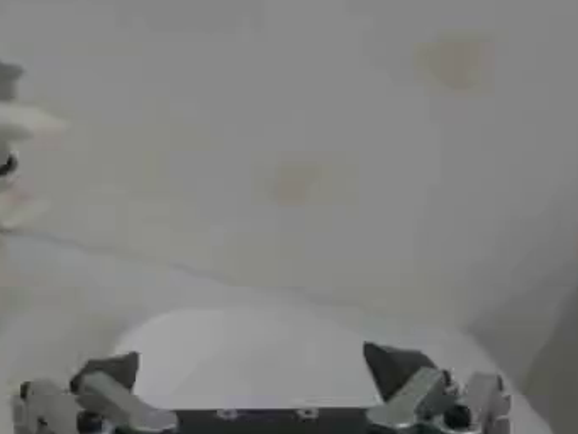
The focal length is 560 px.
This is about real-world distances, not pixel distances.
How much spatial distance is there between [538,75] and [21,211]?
1.961 ft

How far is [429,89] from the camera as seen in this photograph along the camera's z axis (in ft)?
2.228

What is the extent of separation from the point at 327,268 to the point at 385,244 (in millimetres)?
78

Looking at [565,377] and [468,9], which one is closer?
[468,9]

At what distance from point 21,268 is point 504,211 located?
0.578 meters

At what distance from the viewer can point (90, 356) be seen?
0.446 m

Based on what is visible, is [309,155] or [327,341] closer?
[327,341]

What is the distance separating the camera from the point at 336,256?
2.332 feet

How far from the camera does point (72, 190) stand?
0.672 m

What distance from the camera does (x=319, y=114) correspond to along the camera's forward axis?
2.217 feet

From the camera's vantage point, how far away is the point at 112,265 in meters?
0.654

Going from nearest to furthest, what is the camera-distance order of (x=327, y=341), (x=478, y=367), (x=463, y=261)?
(x=327, y=341) < (x=478, y=367) < (x=463, y=261)

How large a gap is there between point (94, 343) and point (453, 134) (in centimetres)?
47.8

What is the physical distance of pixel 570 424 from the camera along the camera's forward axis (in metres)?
0.778

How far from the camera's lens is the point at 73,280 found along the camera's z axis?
584 millimetres

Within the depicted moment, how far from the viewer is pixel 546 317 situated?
745 millimetres

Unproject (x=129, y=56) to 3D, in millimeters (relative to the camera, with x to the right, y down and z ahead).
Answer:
(-192, -192, 649)

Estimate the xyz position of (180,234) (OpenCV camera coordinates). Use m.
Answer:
(-0.139, 0.023, 0.692)

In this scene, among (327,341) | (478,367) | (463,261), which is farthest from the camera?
(463,261)

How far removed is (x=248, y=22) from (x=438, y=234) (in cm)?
34.7

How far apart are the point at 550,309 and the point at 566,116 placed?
0.797ft

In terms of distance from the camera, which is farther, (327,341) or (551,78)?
(551,78)

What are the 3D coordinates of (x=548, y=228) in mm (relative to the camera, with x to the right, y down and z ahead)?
(319, 14, 722)
